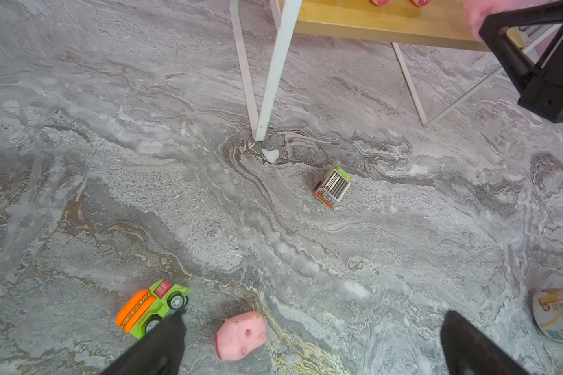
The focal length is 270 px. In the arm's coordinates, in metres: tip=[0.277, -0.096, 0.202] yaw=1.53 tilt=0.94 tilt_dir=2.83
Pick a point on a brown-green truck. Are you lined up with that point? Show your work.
Brown-green truck: at (331, 188)
Spot straight below the gripper: (248, 311)
Gap right in the image: about 0.079 m
Gap up in the image: about 0.116 m
Image right, in the arm's axes = (cos(yaw), sin(yaw)) = (cos(1.53), sin(1.53)) = (0.041, 0.999)
Image up, in the arm's axes = (-sin(yaw), cos(yaw)) = (-0.999, 0.041)
Move = gap right * image right + gap up * image up = 0.079 * (0.041, 0.999) + 0.116 * (-0.999, 0.041) = (-0.113, 0.084) m
Target = tip + move = (0.277, -0.096) + (-0.113, 0.084) = (0.164, -0.012) m
Length of the move = sqrt((-0.113)^2 + 0.084^2) = 0.141 m
Lined up (within 0.02 m)? 0.141 >= 0.02, so no
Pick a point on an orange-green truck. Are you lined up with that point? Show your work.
Orange-green truck: at (153, 308)
Spot straight below the gripper: (248, 311)
Gap right in the image: about -0.077 m
Gap up in the image: about 0.003 m
Image right, in the arm's axes = (cos(yaw), sin(yaw)) = (cos(1.53), sin(1.53)) = (0.041, 0.999)
Image up, in the arm's axes = (-sin(yaw), cos(yaw)) = (-0.999, 0.041)
Move = gap right * image right + gap up * image up = -0.077 * (0.041, 0.999) + 0.003 * (-0.999, 0.041) = (-0.006, -0.077) m
Target = tip + move = (0.277, -0.096) + (-0.006, -0.077) = (0.271, -0.173) m
Length of the move = sqrt((-0.006)^2 + (-0.077)^2) = 0.077 m
Lined up (within 0.02 m)? 0.077 >= 0.02, so no
